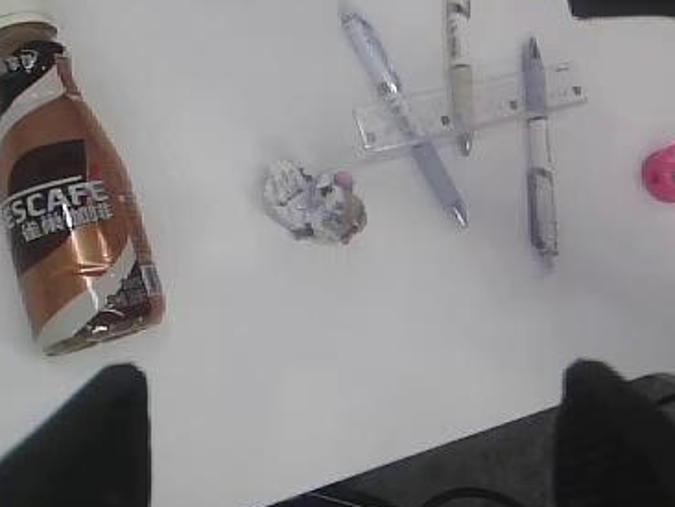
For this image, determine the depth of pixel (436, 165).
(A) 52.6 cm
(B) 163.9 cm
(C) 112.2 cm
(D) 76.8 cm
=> (A) 52.6 cm
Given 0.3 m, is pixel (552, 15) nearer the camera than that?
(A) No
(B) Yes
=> (A) No
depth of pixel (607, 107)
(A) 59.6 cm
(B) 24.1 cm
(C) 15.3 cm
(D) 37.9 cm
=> (A) 59.6 cm
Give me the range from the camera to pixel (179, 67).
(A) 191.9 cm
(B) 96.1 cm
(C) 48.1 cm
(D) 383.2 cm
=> (C) 48.1 cm
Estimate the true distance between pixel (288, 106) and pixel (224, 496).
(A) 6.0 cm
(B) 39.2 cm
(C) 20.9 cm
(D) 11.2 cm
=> (C) 20.9 cm
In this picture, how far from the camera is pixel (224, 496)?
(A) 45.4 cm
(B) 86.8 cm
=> (A) 45.4 cm
